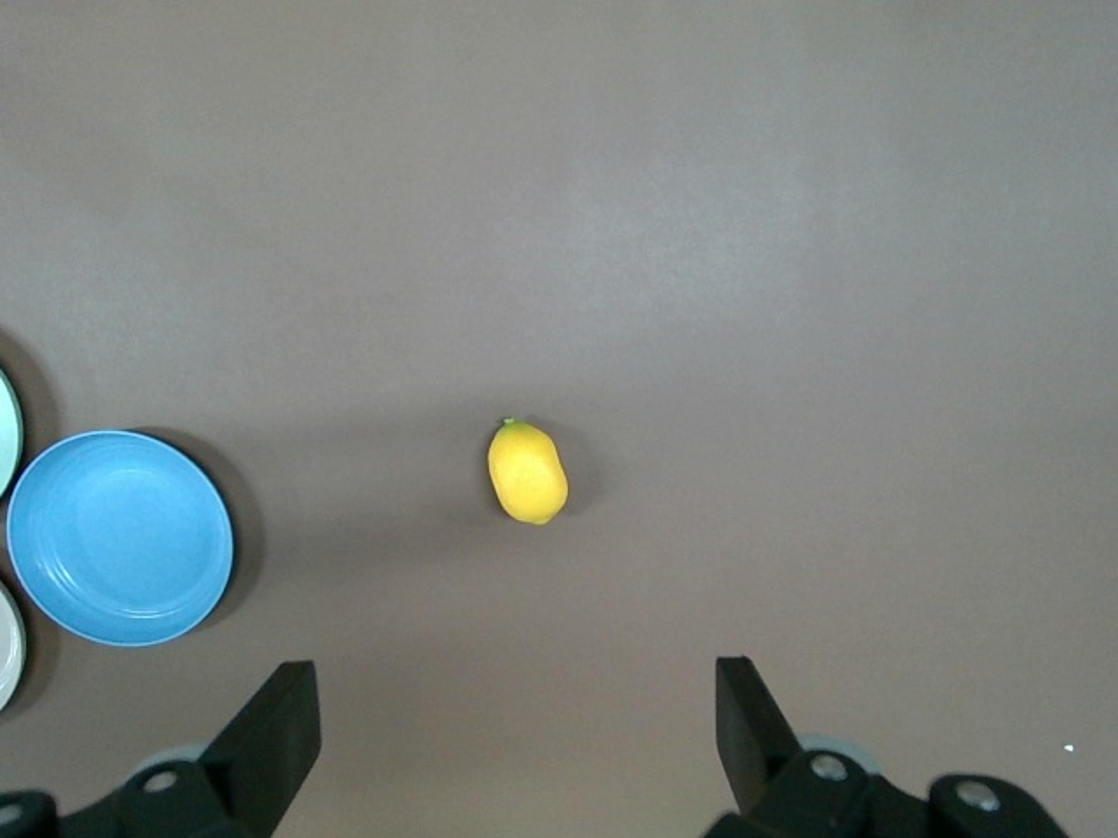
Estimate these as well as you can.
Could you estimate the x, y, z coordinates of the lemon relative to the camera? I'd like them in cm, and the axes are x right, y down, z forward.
(-2.9, 3.9, 54.8)
